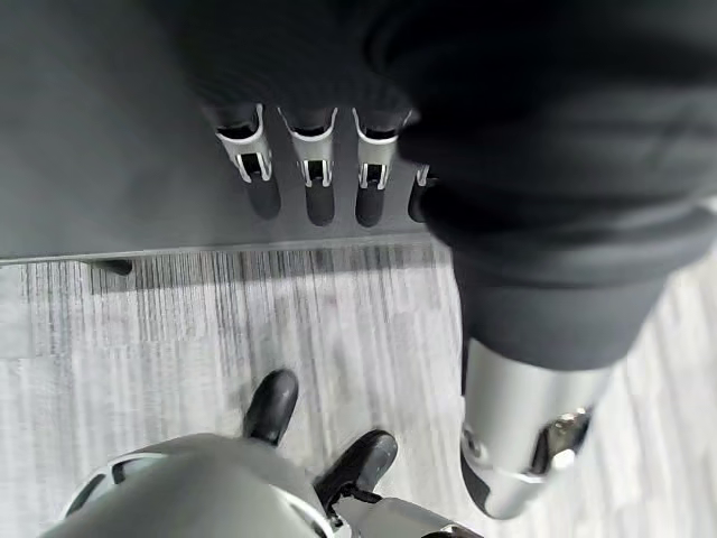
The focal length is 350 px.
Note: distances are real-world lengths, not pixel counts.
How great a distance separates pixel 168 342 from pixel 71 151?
0.455 metres

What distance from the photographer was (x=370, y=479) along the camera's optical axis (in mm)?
576

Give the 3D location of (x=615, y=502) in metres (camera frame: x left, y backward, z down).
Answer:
(-0.528, -0.746, 0.454)

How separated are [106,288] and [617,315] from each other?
68.5 centimetres

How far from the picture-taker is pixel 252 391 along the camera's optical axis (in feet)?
1.961

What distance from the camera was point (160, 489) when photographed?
0.581ft

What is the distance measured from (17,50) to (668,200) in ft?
0.696

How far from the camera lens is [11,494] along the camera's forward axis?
498mm

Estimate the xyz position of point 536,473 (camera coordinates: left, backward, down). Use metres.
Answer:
(-0.063, -0.131, 0.069)

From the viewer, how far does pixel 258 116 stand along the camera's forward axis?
0.368 ft

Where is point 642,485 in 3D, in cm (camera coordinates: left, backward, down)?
(-60.6, -77.1, 43.3)

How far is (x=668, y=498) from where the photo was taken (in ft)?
2.578

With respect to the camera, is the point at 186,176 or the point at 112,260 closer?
the point at 186,176

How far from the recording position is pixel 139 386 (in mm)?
560

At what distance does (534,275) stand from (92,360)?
0.676 m

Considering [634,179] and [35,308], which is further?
[35,308]

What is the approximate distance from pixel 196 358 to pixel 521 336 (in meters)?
0.594

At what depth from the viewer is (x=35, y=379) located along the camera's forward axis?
53.0 centimetres

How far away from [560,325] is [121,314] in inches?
25.83

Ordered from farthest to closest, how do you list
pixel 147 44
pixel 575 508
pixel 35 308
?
pixel 575 508, pixel 35 308, pixel 147 44

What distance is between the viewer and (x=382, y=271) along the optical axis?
26.70 inches

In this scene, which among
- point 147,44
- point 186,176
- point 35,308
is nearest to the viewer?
point 147,44

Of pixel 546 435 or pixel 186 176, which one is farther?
pixel 186 176
